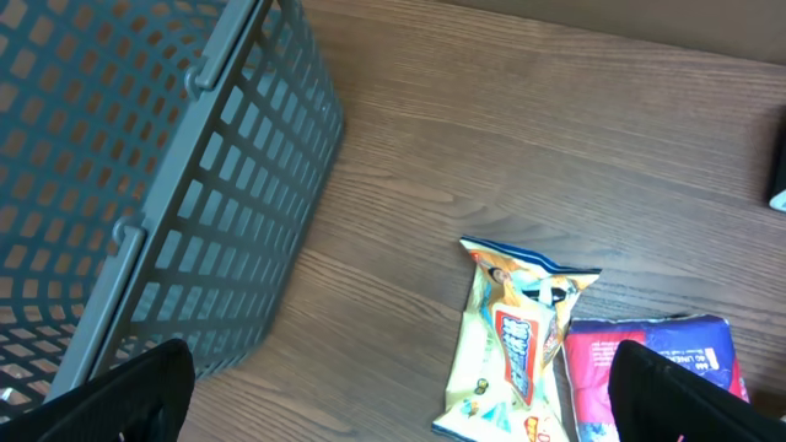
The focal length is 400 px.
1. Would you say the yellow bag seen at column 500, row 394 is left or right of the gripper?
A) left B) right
B) right
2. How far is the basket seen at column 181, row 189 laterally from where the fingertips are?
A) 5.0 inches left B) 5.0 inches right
A) 5.0 inches left
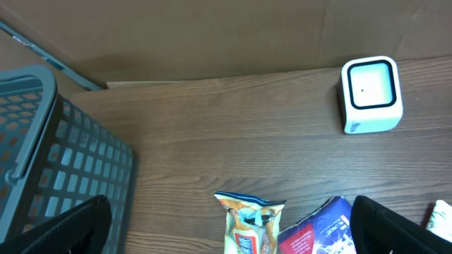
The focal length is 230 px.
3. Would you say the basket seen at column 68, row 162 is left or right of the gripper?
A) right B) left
B) left
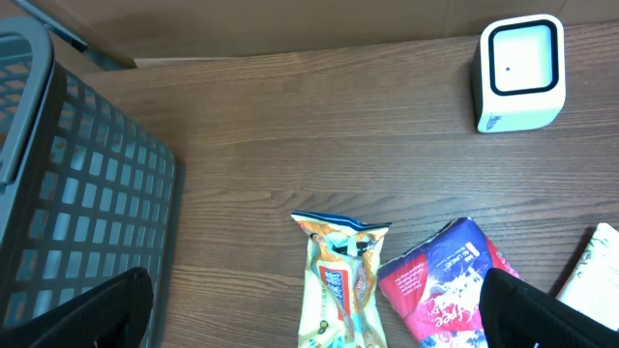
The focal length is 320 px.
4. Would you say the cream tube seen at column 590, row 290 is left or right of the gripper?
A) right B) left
A) right
